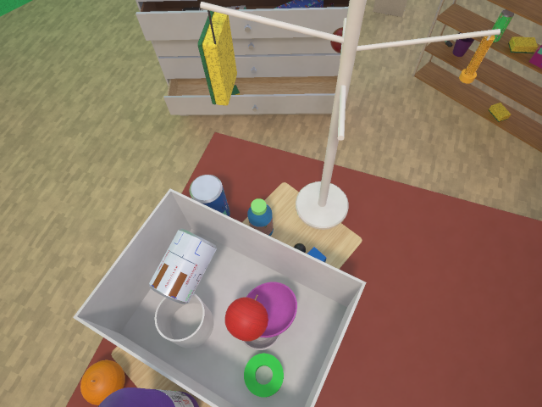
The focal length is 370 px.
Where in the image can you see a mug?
(185, 321)

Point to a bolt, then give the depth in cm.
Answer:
[476, 60], 45.1 cm

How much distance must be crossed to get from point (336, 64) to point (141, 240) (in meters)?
1.401

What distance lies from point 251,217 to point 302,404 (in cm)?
34.9

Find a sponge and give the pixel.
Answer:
[218, 58]

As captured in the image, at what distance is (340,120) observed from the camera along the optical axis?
0.460 metres

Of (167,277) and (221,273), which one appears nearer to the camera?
(167,277)

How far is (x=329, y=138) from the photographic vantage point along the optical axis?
61.1 centimetres

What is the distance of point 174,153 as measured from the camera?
6.388ft

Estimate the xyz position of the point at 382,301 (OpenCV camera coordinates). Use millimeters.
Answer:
(221, 194, 731)

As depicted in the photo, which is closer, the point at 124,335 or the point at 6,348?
the point at 124,335

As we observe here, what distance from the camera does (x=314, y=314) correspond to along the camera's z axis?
0.722m

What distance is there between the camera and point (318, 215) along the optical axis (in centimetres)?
80.9

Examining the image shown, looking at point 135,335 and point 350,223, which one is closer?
point 135,335

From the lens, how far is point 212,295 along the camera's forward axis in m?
0.747

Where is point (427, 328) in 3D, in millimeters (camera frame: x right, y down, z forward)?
(299, 239, 704)

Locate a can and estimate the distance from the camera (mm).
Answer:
(182, 266), 598 mm

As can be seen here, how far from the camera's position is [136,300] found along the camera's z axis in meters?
0.726

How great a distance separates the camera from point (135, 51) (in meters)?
2.339

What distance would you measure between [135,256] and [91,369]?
20.6cm

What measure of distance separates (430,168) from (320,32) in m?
1.582
